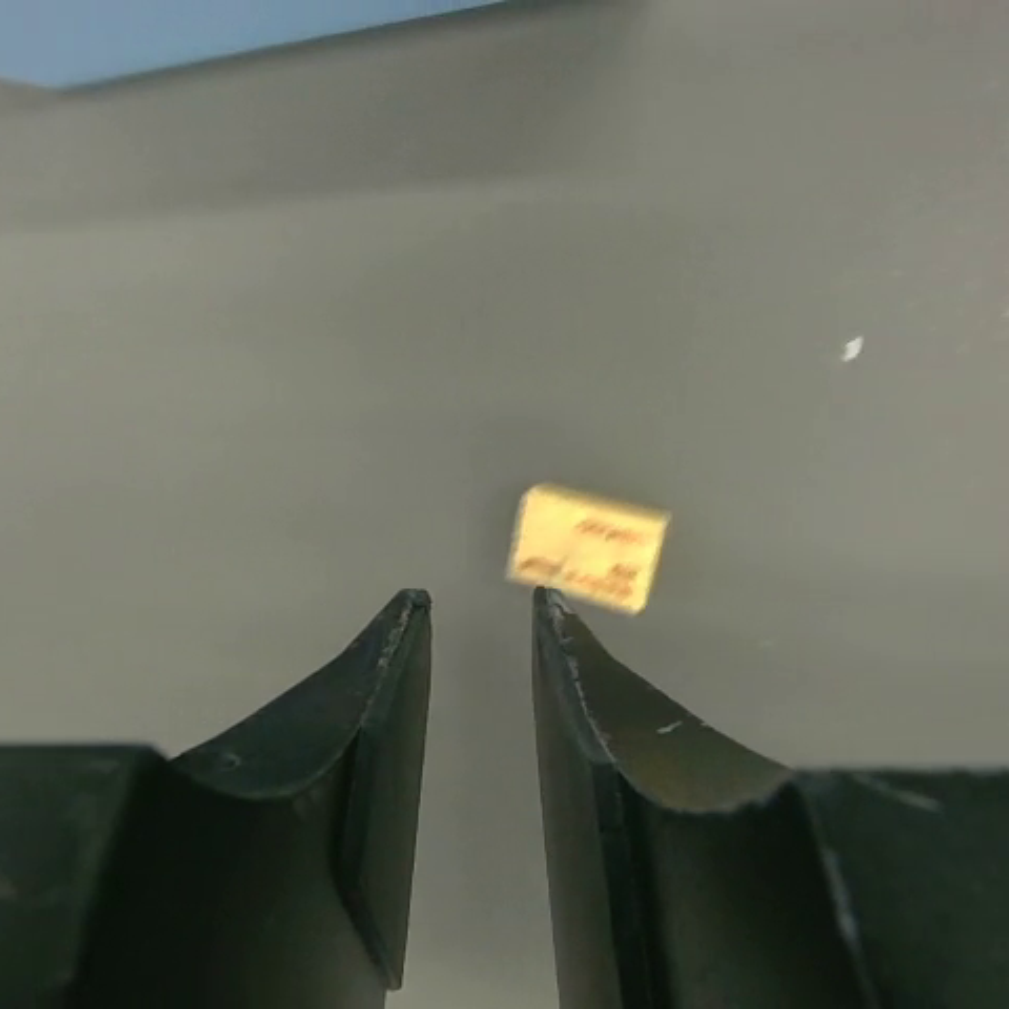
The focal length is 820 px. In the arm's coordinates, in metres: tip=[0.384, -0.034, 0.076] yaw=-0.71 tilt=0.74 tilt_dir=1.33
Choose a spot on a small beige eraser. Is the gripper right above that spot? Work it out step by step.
Small beige eraser: at (579, 545)
Where the gripper would land: (555, 547)
Gap right in the picture ~ 0.005 m
Gap up in the picture ~ 0.002 m
Picture right, in the arm's axes = (cos(yaw), sin(yaw)) = (cos(-0.71), sin(-0.71)) = (0.758, -0.652)
Picture up, in the arm's axes = (-sin(yaw), cos(yaw)) = (0.652, 0.758)
Move = gap right * picture right + gap up * picture up = 0.005 * (0.758, -0.652) + 0.002 * (0.652, 0.758) = (0.005, -0.002) m
Goal = tip + move = (0.384, -0.034) + (0.005, -0.002) = (0.389, -0.036) m
Length of the move = sqrt(0.005**2 + (-0.002)**2) = 0.005 m
Lined up (within 0.02 m)? 0.005 < 0.02, so yes
